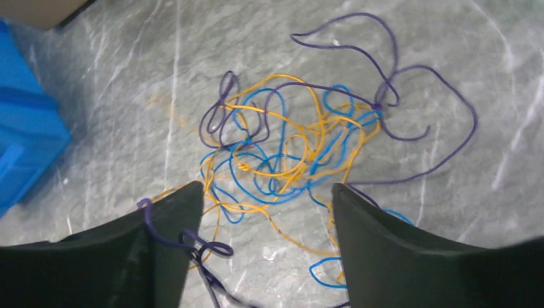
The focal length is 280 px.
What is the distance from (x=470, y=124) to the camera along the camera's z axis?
0.644ft

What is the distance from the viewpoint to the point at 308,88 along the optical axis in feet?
0.763

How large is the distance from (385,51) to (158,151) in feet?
0.742

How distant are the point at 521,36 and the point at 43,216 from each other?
0.494 meters

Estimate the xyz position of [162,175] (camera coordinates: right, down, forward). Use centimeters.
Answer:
(-11.4, 2.3, 27.7)

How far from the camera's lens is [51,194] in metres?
0.326

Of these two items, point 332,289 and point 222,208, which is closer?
point 332,289

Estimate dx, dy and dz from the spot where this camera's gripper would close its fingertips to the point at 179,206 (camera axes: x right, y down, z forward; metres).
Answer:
(-0.034, 0.003, -0.037)

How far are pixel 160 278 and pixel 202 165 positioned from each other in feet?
0.569

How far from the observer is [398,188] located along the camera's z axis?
211 millimetres

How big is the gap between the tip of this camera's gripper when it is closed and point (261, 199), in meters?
0.098

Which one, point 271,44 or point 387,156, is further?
point 271,44

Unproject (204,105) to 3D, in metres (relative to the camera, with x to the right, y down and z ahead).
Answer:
(-0.068, -0.045, 0.263)

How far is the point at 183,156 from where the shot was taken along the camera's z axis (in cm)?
27.0

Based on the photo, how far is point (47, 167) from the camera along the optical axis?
30.2 centimetres

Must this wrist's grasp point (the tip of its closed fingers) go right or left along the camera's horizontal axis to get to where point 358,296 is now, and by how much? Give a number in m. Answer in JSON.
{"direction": "right", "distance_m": 0.036}

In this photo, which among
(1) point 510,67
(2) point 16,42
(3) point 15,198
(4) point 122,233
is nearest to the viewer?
(4) point 122,233

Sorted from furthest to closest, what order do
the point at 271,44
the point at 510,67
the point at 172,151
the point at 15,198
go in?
the point at 15,198 → the point at 172,151 → the point at 271,44 → the point at 510,67

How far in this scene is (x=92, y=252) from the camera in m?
0.061

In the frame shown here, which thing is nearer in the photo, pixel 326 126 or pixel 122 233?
pixel 122 233

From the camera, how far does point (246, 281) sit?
0.248m

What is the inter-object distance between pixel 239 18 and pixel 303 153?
0.137m

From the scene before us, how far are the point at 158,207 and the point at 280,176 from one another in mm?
144

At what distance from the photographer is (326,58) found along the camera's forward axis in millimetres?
228

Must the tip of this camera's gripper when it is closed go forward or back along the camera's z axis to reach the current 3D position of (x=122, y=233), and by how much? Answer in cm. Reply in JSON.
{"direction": "back", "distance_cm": 7.2}

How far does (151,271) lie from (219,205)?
0.555 ft

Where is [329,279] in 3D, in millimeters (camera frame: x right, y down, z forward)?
(43, 103, 225)
